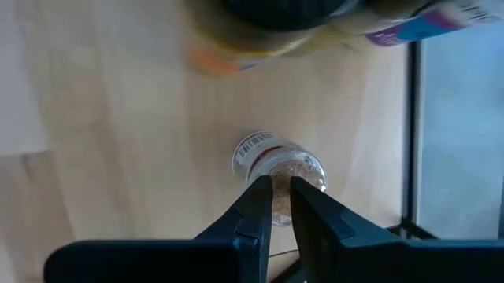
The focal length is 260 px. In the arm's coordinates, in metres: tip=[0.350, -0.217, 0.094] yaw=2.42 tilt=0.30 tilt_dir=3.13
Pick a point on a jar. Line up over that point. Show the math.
Jar: pixel (268, 156)
Spot straight below the gripper: (275, 180)
Gap right in the picture ≈ 0.000 m
Gap up in the picture ≈ 0.009 m
Picture right, in the arm's axes = (cos(yaw), sin(yaw)) = (cos(2.42), sin(2.42)) = (-0.751, 0.661)
Picture up, in the arm's axes = (-sin(yaw), cos(yaw)) = (-0.661, -0.751)
Move = gap right × picture right + gap up × picture up = 0.000 × (-0.751, 0.661) + 0.009 × (-0.661, -0.751) = (-0.006, -0.007) m
Goal = tip + move = (0.350, -0.217) + (-0.006, -0.007) = (0.344, -0.224) m
Distance to move = √((-0.006)² + (-0.007)²) = 0.009 m
Lined up before the move (within 0.02 m)? 0.009 < 0.02, so yes
